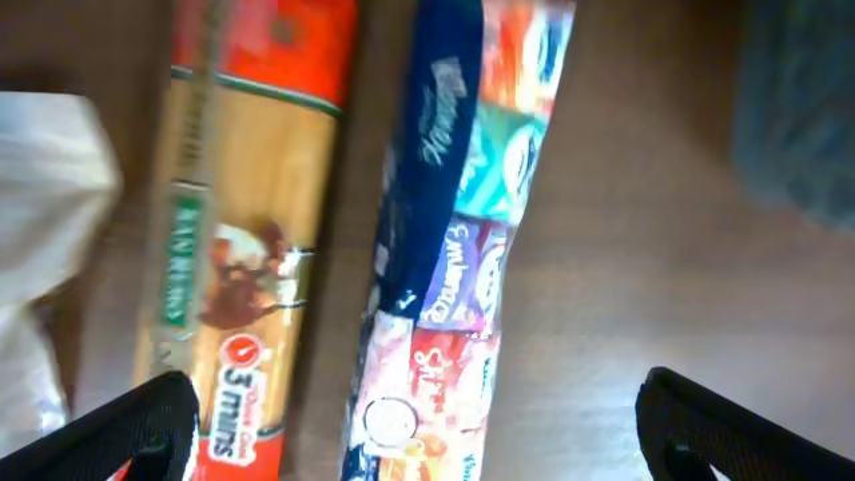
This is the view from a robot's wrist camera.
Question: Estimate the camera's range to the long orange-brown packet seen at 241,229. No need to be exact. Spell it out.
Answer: Twenty-one centimetres.

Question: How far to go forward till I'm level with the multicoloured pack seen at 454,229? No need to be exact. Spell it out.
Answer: Eleven centimetres.

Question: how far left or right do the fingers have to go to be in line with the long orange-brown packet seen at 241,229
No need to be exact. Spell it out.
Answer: Nine centimetres to the left.

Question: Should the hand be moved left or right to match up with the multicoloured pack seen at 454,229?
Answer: Right.

